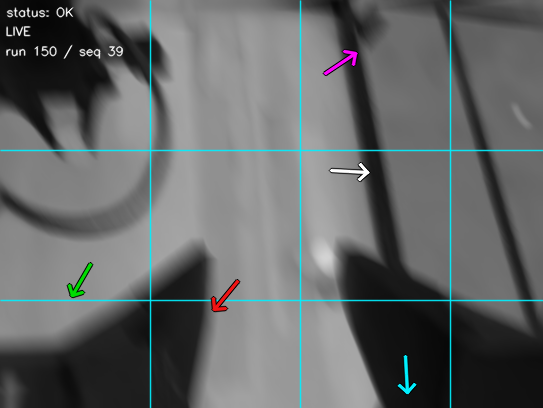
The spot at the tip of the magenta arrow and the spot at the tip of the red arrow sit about 43.3 centimeters from each other.
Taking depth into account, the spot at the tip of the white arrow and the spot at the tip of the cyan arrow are 48.1 centimeters apart.
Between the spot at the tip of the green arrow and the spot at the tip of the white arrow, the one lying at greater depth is the spot at the tip of the white arrow.
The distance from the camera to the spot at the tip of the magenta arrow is 57.7 centimeters.
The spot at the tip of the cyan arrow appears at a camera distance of 7.5 centimeters.
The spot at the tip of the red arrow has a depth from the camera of 42.2 centimeters.
